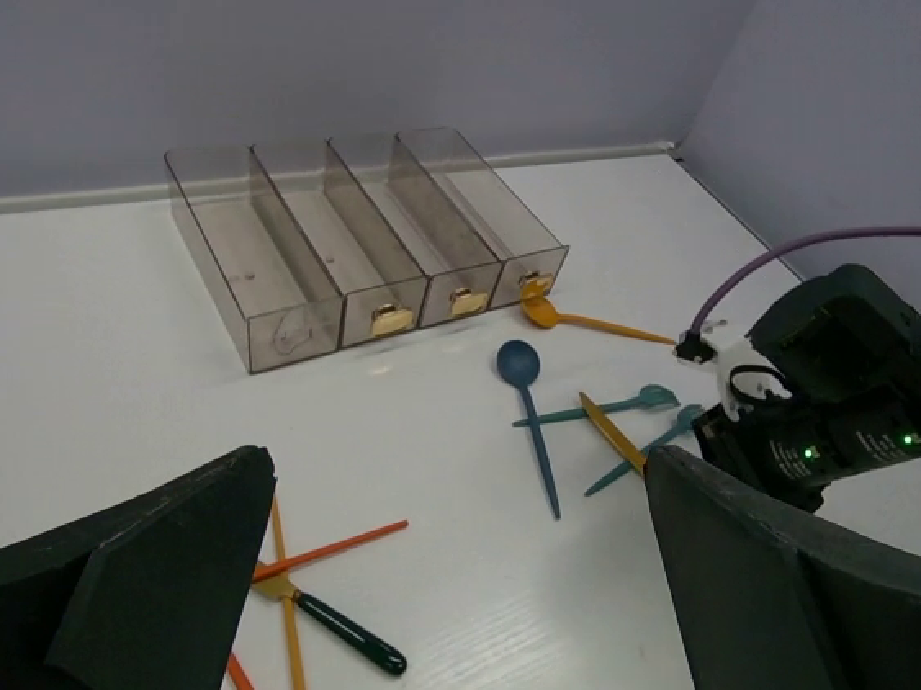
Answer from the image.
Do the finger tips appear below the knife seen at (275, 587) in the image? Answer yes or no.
no
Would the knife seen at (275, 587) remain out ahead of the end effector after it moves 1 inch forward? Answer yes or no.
yes
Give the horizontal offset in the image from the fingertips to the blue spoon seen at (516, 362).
right: 1.5 inches
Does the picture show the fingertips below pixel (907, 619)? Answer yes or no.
no
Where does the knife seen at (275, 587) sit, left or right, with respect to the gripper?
left
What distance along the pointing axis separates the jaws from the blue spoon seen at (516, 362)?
11.9 inches
